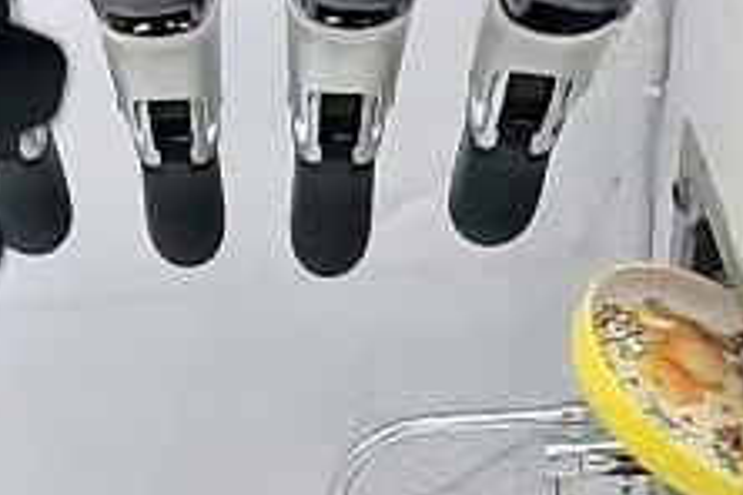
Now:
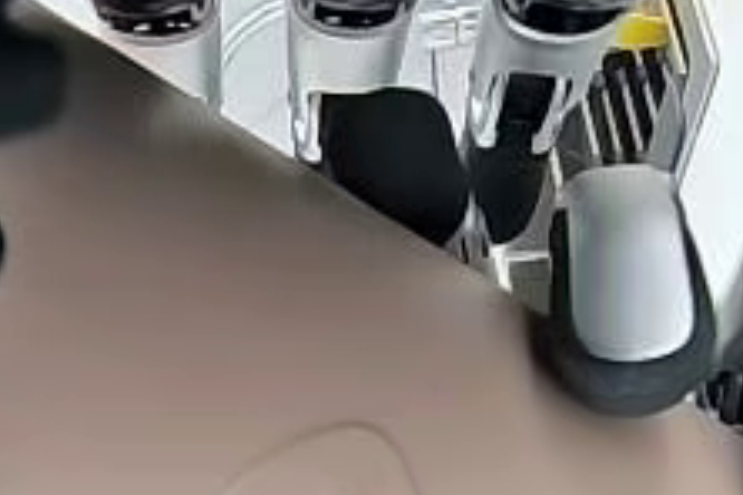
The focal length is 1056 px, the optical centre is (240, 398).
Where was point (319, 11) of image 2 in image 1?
on the gripper
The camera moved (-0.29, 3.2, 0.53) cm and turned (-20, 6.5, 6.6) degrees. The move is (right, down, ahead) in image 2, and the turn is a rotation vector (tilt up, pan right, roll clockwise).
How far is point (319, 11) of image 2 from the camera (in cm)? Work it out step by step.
In image 1: it moves with the camera, so can't triangulate
Depth ≈ 12.6 cm
